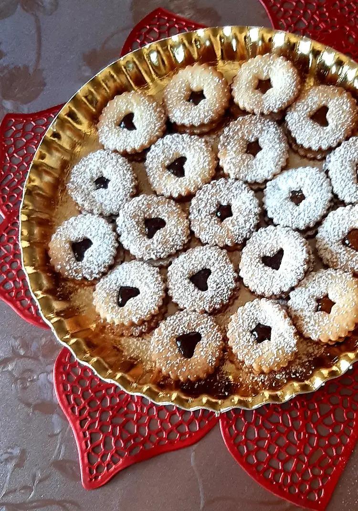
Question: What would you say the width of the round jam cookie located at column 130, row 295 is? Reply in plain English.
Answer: Roughly 5.0 centimetres.

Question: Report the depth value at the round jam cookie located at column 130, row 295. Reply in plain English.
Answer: Close to 48.4 centimetres.

